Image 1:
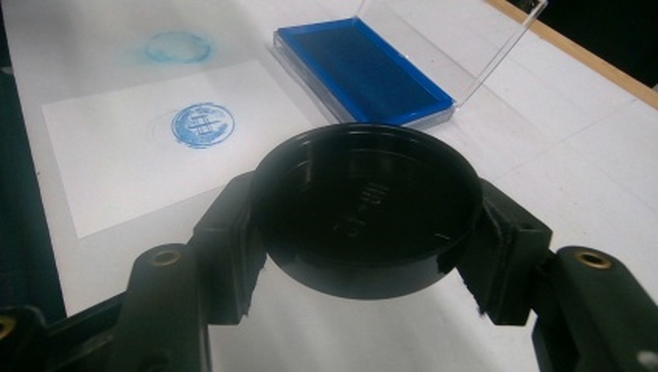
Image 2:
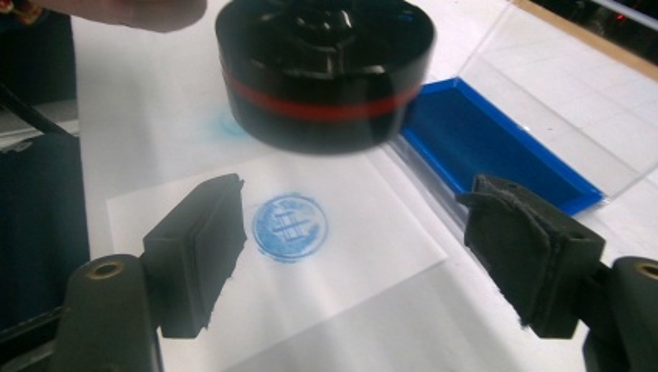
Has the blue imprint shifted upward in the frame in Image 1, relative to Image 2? yes
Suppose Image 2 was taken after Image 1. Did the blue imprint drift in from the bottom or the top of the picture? the top
